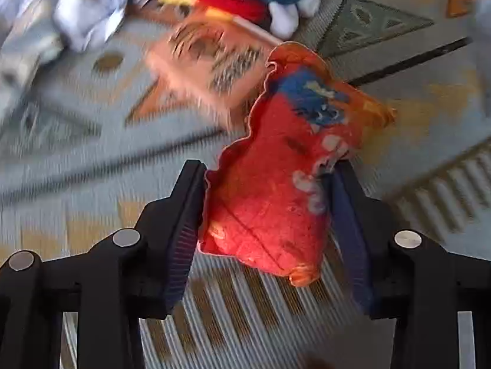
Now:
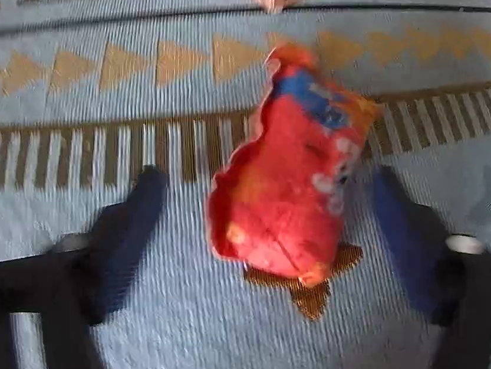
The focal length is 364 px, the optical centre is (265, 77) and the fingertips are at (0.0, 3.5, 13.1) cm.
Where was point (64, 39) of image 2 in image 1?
[23, 213]
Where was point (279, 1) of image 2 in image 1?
[238, 119]
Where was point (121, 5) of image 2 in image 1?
[69, 160]
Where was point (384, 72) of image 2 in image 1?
[376, 173]
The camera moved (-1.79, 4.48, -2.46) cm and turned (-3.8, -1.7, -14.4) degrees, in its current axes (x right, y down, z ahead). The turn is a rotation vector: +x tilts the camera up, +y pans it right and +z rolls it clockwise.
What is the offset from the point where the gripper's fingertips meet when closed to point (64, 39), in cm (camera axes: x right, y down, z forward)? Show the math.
In image 1: (23, 213)
Lens distortion: too large to triangulate
Depth: about 16.5 cm
Right of the camera: about -10.3 cm
Down from the camera: about -2.0 cm
From the fingertips = (right, down, depth) - fingertips = (-10.3, -2.0, 16.5) - (0.0, 3.5, 13.1) = (-10.3, -5.5, 3.4) cm
Between the fingers? no
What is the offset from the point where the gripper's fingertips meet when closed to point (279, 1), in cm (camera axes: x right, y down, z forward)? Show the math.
In image 1: (238, 119)
Lens distortion: small
Without the rotation = (238, 119) rotated by (3.8, 1.7, 14.4) degrees = (242, 88)
Disparity in y = 88 - 1 = 87 px
Pixels from centre = 88 - 77 = 11 px
Depth = (focal length * move down - pixels from centre * move ahead) / disparity = (364 * 4.48 - 11 * (-2.46)) / 87 = (1630.72 - (-27.06)) / 87 = 1657.78 / 87 = 19.1 cm
Right of the camera = (x - centre x) * depth / focal length = (279 - 265) * 19.1 / 364 = 0.7 cm
Down from the camera = (y - centre y) * depth / focal length = (1 - 77) * 19.1 / 364 = -4.0 cm
From the fingertips = (right, down, depth) - fingertips = (0.7, -4.0, 19.1) - (0.0, 3.5, 13.1) = (0.7, -7.5, 6.0) cm
Between the fingers? no
